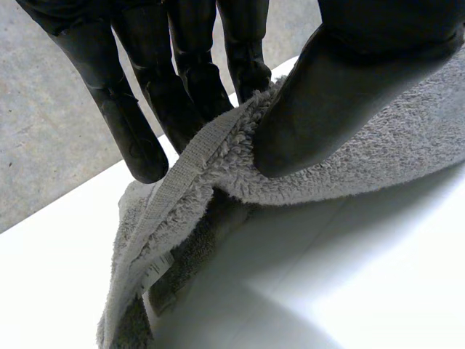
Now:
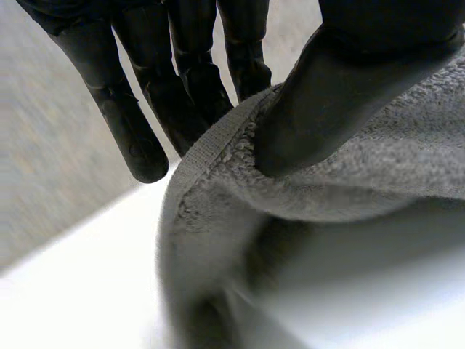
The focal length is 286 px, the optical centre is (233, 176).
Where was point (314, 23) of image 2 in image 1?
hidden
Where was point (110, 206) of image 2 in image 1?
[33, 214]
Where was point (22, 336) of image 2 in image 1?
out of view
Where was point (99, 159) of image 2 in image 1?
[18, 164]
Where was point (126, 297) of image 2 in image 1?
[27, 321]
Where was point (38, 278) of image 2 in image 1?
out of view
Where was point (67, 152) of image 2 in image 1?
out of view
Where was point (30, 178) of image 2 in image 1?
out of view
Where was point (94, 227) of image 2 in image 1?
[11, 240]
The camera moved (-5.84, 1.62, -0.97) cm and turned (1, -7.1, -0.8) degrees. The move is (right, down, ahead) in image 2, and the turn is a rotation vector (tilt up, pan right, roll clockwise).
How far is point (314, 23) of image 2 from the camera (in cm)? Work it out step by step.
Same point in image 1: hidden, so can't triangulate
Estimated depth ≈ 86.3 cm
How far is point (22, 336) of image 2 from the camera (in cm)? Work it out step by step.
Same point in image 1: out of view, so can't triangulate
Estimated depth ≈ 35.3 cm
